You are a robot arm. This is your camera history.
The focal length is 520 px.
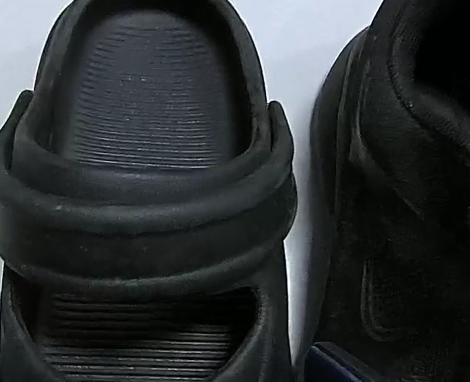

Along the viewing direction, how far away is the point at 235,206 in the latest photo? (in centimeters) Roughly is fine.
12 centimetres
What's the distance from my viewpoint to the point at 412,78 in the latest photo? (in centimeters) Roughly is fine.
17 centimetres
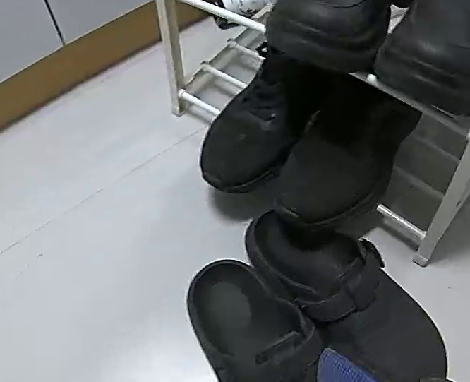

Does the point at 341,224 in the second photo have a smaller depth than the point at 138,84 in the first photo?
no
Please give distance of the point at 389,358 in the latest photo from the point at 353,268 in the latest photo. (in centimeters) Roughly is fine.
9 centimetres
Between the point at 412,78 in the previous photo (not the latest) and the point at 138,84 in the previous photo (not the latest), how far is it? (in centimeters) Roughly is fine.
9 centimetres
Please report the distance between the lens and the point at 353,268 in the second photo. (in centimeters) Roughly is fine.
49 centimetres
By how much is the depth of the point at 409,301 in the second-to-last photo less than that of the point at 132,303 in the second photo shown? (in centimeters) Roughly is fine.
44 centimetres
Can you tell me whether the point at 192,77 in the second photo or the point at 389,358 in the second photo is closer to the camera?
the point at 389,358 in the second photo
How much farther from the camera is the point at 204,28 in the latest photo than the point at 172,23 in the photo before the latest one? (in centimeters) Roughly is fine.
70 centimetres
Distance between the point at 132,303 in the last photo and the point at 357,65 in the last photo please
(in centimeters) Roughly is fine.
36 centimetres
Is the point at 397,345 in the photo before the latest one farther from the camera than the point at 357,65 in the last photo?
no
